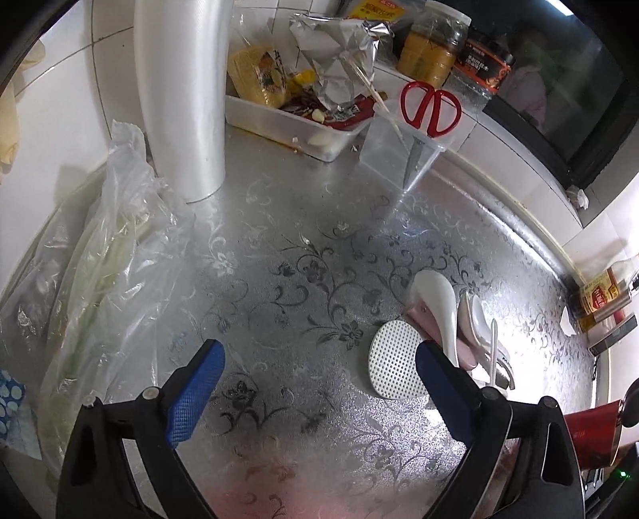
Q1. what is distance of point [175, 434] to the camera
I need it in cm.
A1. Approximately 5.5 cm.

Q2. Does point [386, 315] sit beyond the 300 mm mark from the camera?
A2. No

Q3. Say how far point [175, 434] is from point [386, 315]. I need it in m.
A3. Looks like 0.195 m.

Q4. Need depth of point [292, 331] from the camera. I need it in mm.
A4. Roughly 193 mm.

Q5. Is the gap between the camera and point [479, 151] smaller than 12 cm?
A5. No

